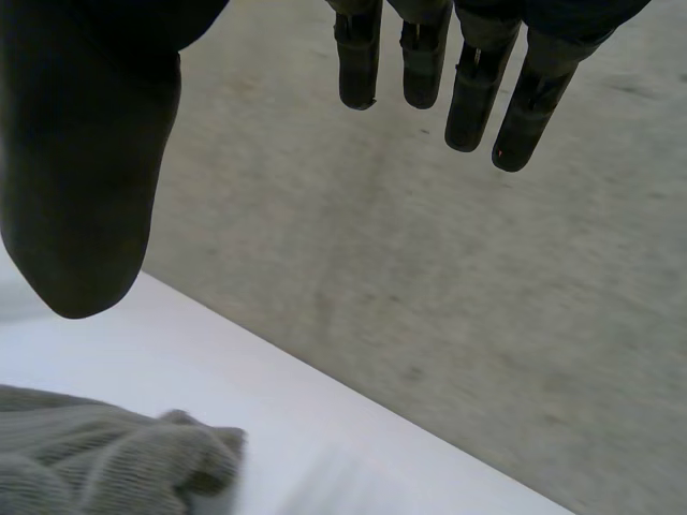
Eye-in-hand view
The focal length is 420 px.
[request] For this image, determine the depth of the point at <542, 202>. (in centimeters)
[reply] 60.3 centimeters
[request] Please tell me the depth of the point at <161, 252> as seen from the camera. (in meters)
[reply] 0.825 meters
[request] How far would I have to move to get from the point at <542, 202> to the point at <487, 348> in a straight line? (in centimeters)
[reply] 22.8 centimeters
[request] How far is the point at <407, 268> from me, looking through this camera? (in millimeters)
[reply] 669 millimeters
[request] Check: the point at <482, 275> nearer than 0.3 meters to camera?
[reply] No
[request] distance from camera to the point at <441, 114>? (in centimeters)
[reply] 64.6 centimeters
